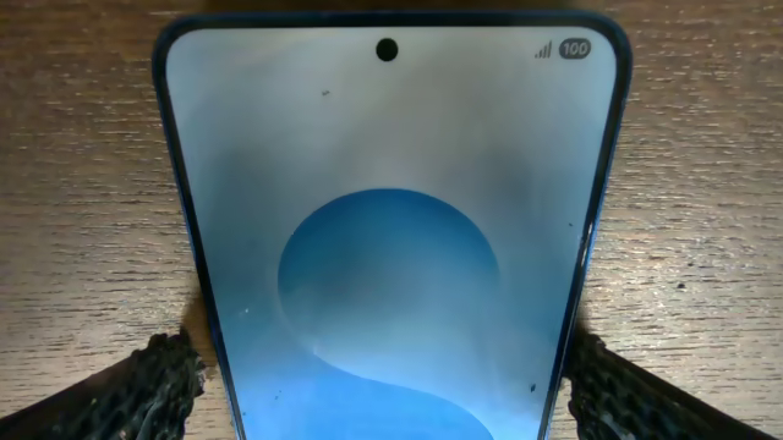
The fingertips will meet the phone at pixel [389, 138] after a gripper-frame move of 0.000 m right, 0.055 m up and 0.002 m back.
